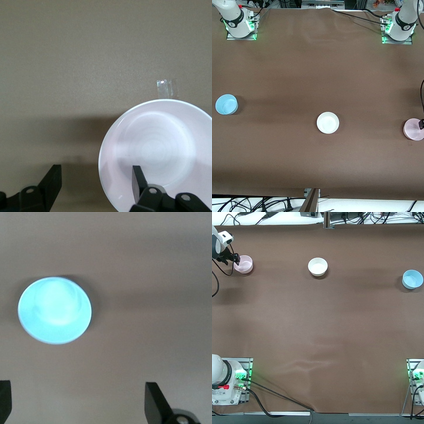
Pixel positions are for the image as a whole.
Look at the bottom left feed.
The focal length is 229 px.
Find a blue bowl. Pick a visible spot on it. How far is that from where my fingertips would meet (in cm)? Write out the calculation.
Where the fingertips would meet: at (80, 387), depth ≈ 16.4 cm
Blue bowl: at (55, 310), depth ≈ 42.3 cm
Ahead = object depth - fingertip depth = 42.3 - 16.4 = 25.9 cm
Right of the fingertips ≈ -6.3 cm
Down from the fingertips ≈ -4.8 cm
Total distance = √(ahead² + right² + down²) = √(25.9² + (-6.3)² + (-4.8)²) = 27.1 cm
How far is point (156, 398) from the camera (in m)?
0.125
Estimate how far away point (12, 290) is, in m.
0.407
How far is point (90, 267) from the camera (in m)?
0.397
